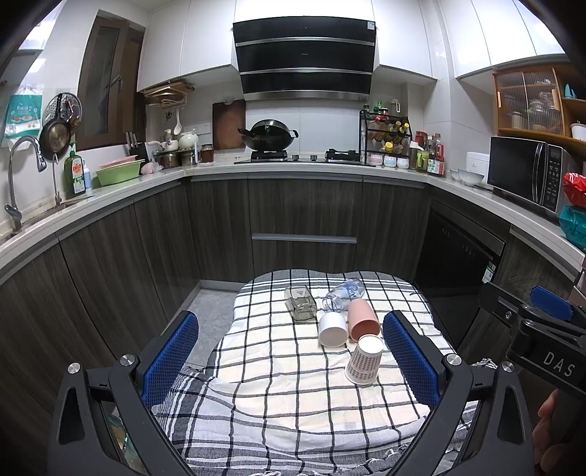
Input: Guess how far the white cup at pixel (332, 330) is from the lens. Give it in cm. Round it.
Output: 47 cm
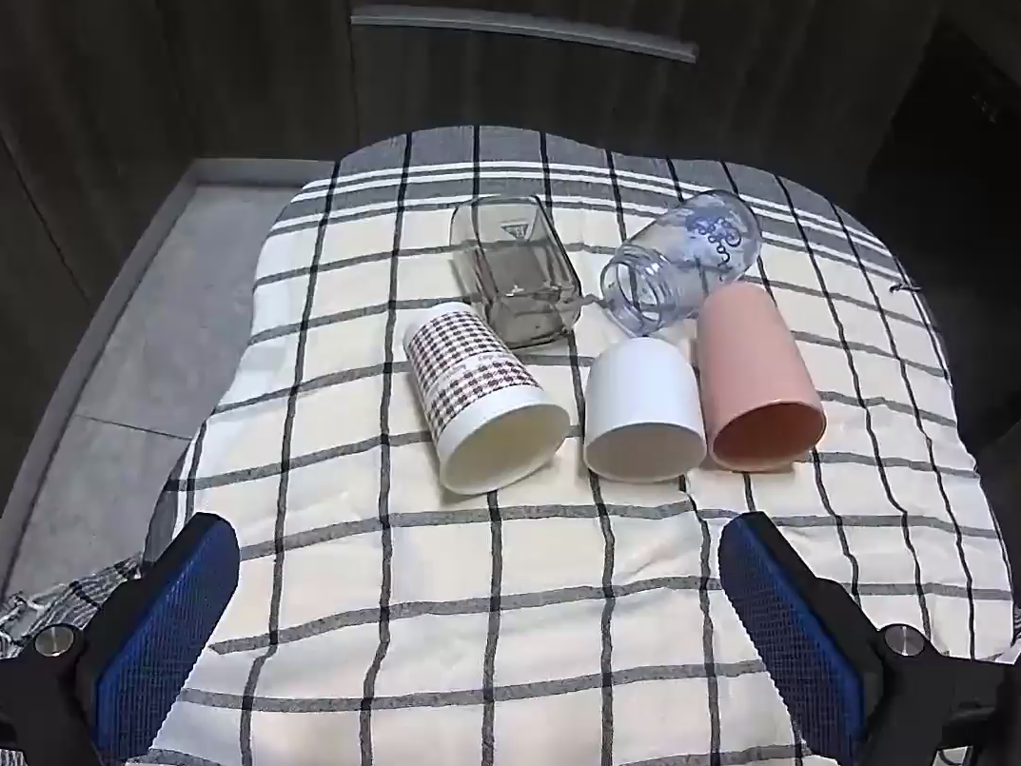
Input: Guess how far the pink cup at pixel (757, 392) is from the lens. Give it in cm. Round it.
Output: 30 cm
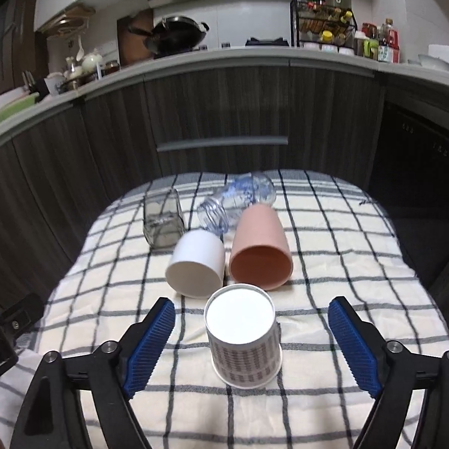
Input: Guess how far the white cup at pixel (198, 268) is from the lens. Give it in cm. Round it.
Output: 24 cm
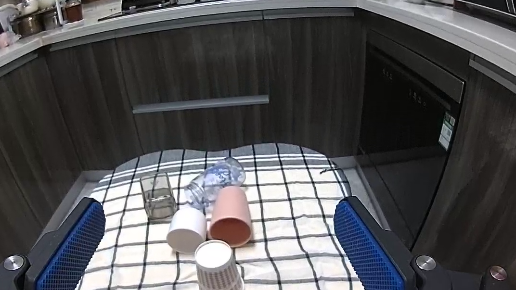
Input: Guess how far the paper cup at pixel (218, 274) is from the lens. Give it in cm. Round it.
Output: 36 cm
